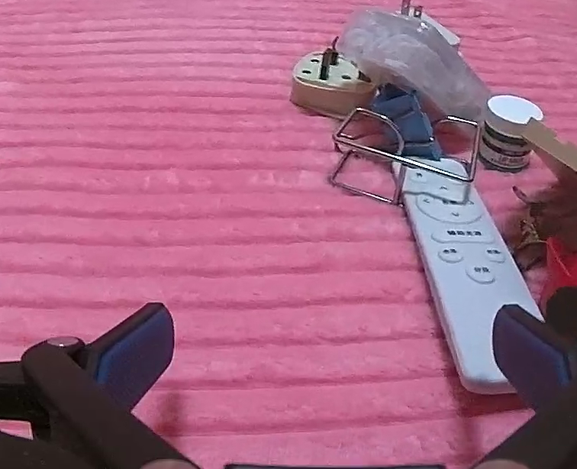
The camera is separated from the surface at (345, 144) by 29.6cm.
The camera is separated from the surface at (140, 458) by 6.9cm.
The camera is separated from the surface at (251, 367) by 19.7cm.
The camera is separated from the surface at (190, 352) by 20.0cm.
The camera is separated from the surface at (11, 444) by 6.7cm.
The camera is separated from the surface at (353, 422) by 18.3cm.
